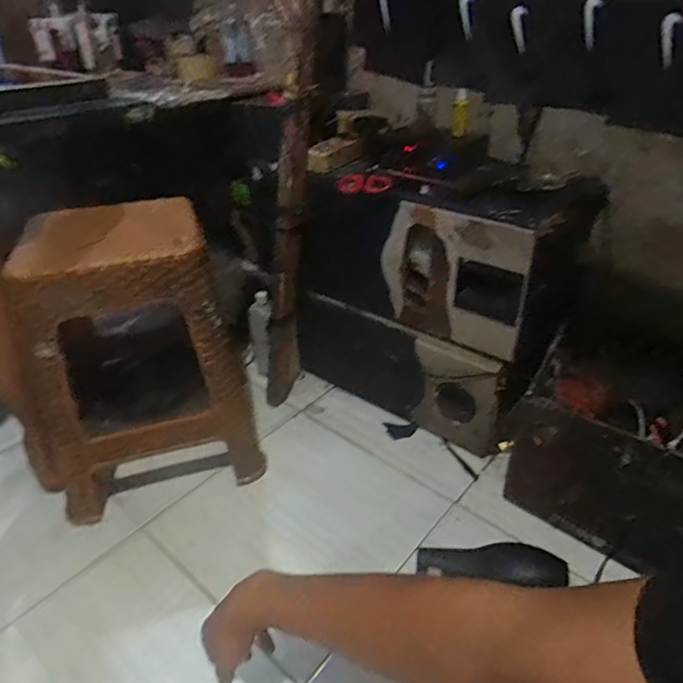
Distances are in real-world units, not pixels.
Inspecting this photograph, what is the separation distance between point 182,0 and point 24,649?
1.448m

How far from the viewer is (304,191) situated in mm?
956

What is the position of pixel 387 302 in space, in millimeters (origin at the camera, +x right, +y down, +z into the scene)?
(91, -77, 1012)

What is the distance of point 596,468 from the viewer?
0.845 m

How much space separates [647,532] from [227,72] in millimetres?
1375

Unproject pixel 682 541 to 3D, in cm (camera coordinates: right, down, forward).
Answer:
(57.8, 34.0, 87.5)

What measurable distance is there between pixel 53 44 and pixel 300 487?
1.359 meters

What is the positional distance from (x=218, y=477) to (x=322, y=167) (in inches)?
25.17

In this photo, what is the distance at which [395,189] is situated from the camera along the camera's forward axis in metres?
0.894

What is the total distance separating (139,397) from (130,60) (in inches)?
36.92

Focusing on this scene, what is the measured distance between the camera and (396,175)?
0.908 metres

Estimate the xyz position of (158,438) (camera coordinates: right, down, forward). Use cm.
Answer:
(-33.2, 17.6, 93.3)

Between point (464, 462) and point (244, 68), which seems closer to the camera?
point (464, 462)

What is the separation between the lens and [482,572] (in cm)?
79.4

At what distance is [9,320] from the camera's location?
79.0 cm

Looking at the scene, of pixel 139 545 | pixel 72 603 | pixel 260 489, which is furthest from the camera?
pixel 260 489

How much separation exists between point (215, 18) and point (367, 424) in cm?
112.7

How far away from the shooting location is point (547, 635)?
0.994 ft

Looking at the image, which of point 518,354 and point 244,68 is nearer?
point 518,354

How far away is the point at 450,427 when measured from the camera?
105.5cm

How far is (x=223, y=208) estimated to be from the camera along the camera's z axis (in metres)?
1.613

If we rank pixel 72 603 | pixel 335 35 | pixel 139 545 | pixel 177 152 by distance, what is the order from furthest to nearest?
1. pixel 177 152
2. pixel 335 35
3. pixel 139 545
4. pixel 72 603

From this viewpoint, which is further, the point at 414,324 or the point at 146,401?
the point at 146,401
